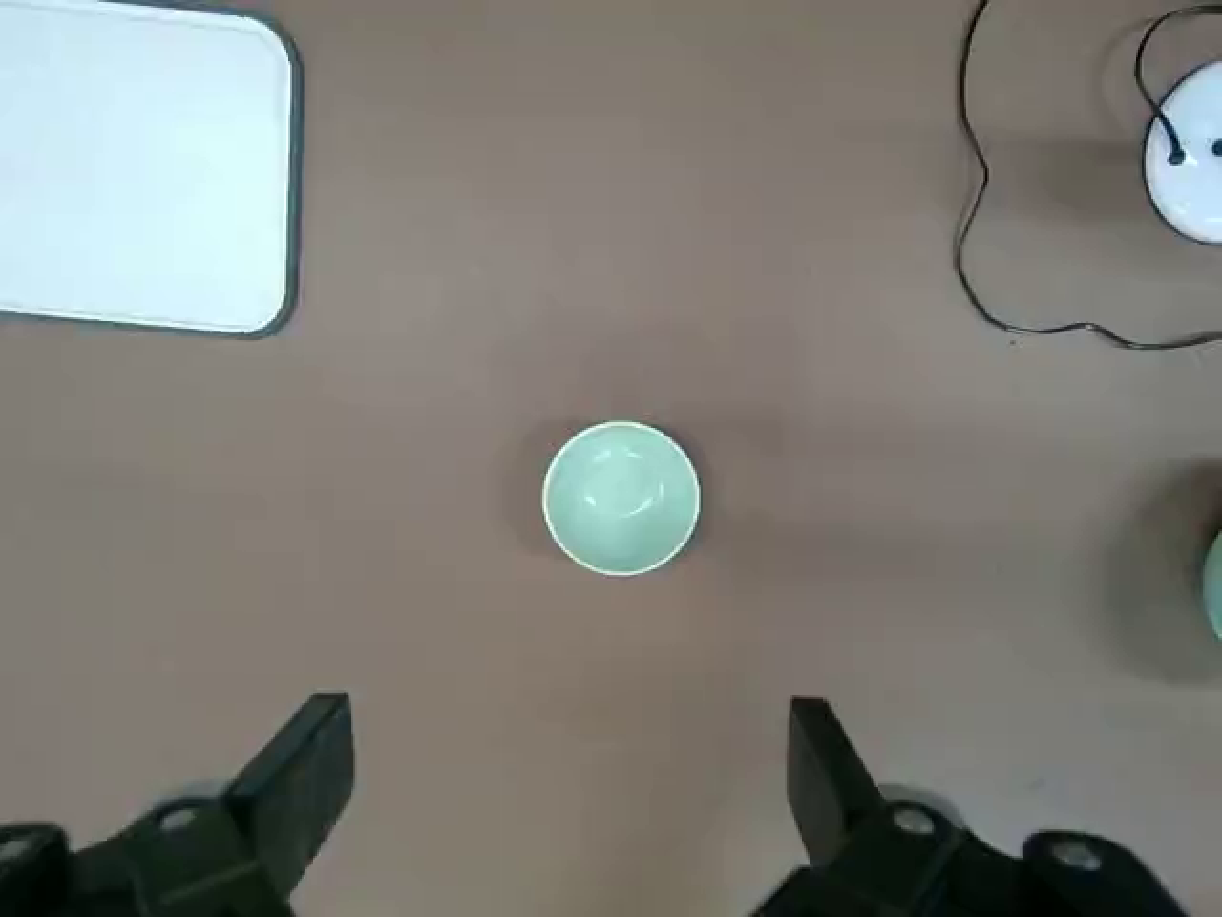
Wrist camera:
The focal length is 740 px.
[request] From this photo, how wide is the small green bowl?
[1] 0.585 m [2] 0.124 m [3] 0.208 m [4] 0.349 m
[reply] 2
[request] What's the camera depth reading for the small green bowl?
[1] 0.606 m [2] 0.272 m [3] 0.406 m
[reply] 1
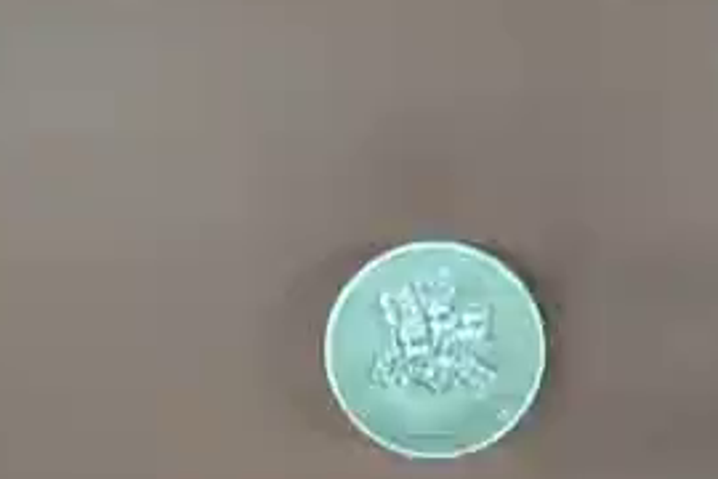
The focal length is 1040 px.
[request] What's the camera depth reading for the small green bowl?
[1] 2.333 m [2] 1.177 m [3] 0.594 m [4] 0.299 m
[reply] 3
